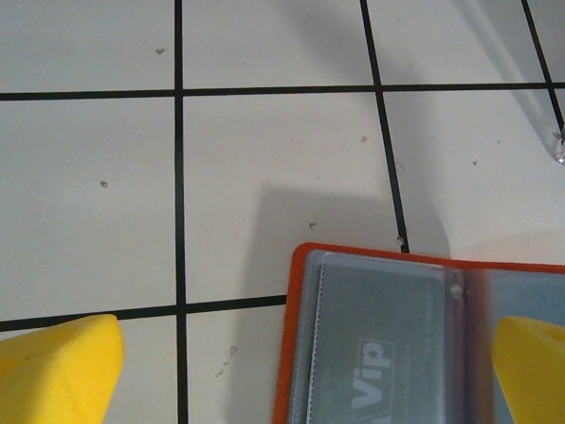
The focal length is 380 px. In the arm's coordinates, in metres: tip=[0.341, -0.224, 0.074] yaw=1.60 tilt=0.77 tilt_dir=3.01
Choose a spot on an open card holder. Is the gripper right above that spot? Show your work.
Open card holder: at (379, 348)
Going straight down, the gripper lands at: (282, 326)
Offset right in the image ≈ 0.038 m
Offset up in the image ≈ -0.008 m
Image right, in the arm's axes = (cos(yaw), sin(yaw)) = (cos(1.60), sin(1.60)) = (-0.029, 1.000)
Image up, in the arm's axes = (-sin(yaw), cos(yaw)) = (-1.000, -0.029)
Move = offset right × image right + offset up × image up = 0.038 × (-0.029, 1.000) + (-0.008) × (-1.000, -0.029) = (0.007, 0.038) m
New position = tip + move = (0.341, -0.224) + (0.007, 0.038) = (0.348, -0.186) m
Distance to move = √(0.007² + 0.038²) = 0.039 m
Lined up (within 0.02 m)? 0.039 ≥ 0.02, so no
